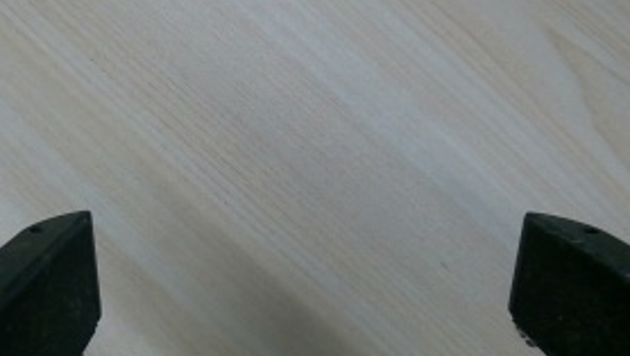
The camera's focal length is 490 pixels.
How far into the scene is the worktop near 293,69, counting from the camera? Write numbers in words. one hundred sixty-three millimetres
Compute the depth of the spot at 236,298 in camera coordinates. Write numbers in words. one hundred forty-five millimetres
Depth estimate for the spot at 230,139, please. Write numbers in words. one hundred fifty-five millimetres
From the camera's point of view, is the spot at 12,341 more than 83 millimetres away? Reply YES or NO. NO
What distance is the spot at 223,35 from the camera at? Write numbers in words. one hundred sixty-one millimetres
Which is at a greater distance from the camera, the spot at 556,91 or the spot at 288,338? the spot at 556,91
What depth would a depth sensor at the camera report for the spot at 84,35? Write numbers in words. one hundred fifty-four millimetres
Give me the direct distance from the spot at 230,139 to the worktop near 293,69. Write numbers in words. thirty-two millimetres
